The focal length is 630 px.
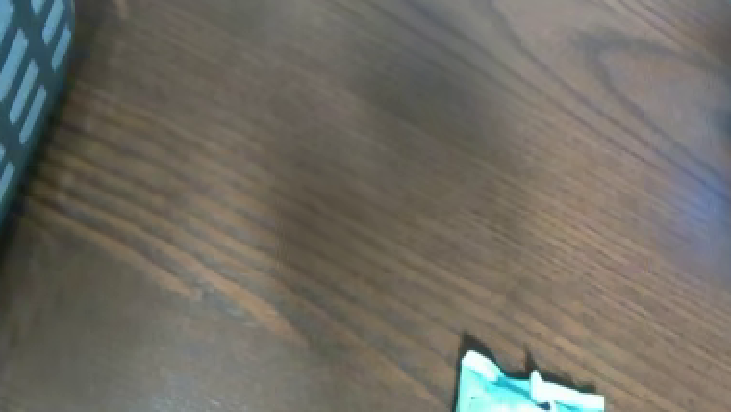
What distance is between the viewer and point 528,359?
0.343m

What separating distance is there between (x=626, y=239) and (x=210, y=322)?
25.1 centimetres

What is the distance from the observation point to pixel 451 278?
34.8cm

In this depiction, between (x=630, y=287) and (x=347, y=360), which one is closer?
(x=347, y=360)

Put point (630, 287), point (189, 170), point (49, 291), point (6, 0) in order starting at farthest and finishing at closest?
point (630, 287)
point (189, 170)
point (49, 291)
point (6, 0)

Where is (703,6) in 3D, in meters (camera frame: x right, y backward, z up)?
(0.246, -0.450, 0.145)

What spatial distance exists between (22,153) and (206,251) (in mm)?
94

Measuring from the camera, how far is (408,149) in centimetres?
36.6

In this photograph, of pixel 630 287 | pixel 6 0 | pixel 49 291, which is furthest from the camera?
pixel 630 287

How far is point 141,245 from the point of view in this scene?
0.320m

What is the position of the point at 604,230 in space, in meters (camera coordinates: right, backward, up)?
(0.148, -0.378, -0.015)

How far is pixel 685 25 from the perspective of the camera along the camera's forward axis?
0.441 meters

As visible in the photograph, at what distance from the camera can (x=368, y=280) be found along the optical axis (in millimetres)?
338

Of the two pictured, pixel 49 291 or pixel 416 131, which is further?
pixel 416 131

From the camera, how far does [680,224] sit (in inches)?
15.37

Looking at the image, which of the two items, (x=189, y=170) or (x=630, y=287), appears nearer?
(x=189, y=170)

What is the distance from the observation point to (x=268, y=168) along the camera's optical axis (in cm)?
34.5

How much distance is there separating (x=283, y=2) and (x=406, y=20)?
75mm

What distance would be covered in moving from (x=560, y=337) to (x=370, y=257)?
0.120m

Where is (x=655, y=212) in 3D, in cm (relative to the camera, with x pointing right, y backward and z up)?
(18.5, -38.9, -0.4)

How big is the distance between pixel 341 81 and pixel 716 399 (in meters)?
0.295

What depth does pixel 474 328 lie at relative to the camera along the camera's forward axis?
1.121 ft

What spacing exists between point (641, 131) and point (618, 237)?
0.256ft
